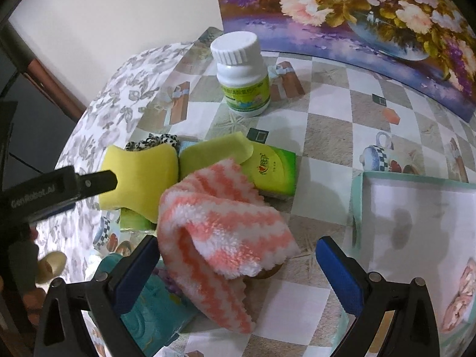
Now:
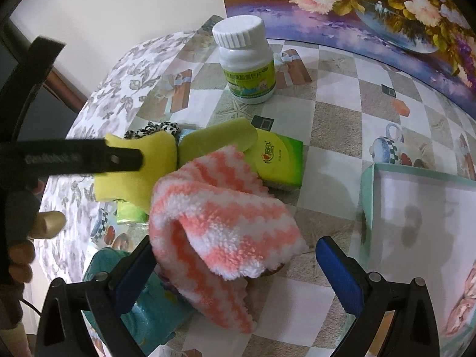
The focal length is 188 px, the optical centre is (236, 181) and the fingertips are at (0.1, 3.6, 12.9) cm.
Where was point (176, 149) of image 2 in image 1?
[177, 161]
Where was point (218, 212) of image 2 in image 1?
[220, 220]
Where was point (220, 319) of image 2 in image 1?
[221, 319]
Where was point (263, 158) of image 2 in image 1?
[259, 169]
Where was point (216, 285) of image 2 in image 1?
[217, 286]
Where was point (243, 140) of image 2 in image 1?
[240, 153]
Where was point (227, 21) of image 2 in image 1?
[224, 38]
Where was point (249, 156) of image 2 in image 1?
[246, 168]
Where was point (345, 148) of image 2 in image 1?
[336, 158]
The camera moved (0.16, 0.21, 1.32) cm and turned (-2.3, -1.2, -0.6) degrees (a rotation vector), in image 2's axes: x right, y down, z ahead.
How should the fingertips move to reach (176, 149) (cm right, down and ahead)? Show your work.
Same point in image 1: (177, 161)
Lens distortion: small
With the camera's turn undone = (177, 161) rotated by (2.3, 1.2, 0.6) degrees = (181, 153)
Parallax in x = 181 - 176 = 5 px, too small to triangulate
Estimated depth ≈ 17.4 cm
Right of the camera ≈ -5.8 cm
Down from the camera ≈ -3.1 cm
From the fingertips = (right, down, depth) - fingertips = (-5.8, -3.1, 17.4) - (0.1, 3.6, 12.9) = (-5.9, -6.7, 4.5) cm
Would closing now pinch that exact spot? no
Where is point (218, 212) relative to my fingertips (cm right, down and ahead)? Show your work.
Same point in image 1: (220, 220)
Lens distortion: small
With the camera's turn undone = (220, 220) rotated by (2.3, 1.2, 0.6) degrees = (224, 212)
Parallax in x = 224 - 218 = 6 px, too small to triangulate
Estimated depth ≈ 8.1 cm
Right of the camera = (x - centre x) · depth / focal length = (218 - 236) · 8.1 / 188 = -0.8 cm
Down from the camera = (y - centre y) · depth / focal length = (212 - 181) · 8.1 / 188 = 1.3 cm
From the fingertips = (right, down, depth) - fingertips = (-0.8, 1.3, 8.1) - (0.1, 3.6, 12.9) = (-0.9, -2.3, -4.8) cm
Would closing now pinch that exact spot? no
